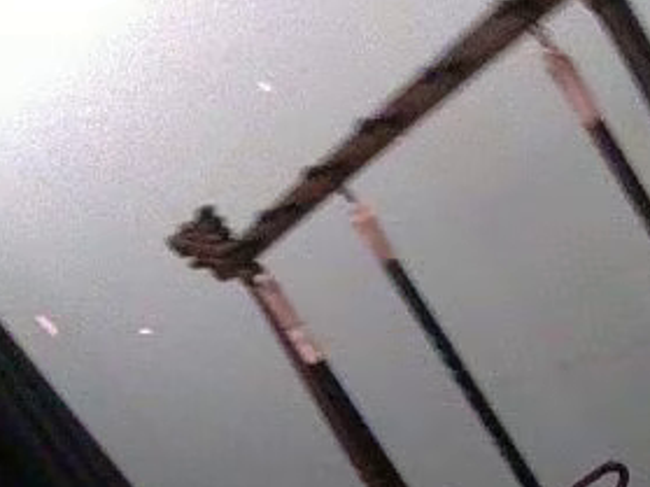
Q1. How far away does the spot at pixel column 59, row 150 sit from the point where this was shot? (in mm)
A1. 900mm.

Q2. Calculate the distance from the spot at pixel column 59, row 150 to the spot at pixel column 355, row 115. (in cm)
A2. 38.6cm.

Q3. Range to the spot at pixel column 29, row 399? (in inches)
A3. 44.5in.

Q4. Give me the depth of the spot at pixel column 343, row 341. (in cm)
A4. 72.5cm.

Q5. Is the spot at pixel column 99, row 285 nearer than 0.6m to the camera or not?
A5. No.

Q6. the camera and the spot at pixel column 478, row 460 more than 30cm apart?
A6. Yes.

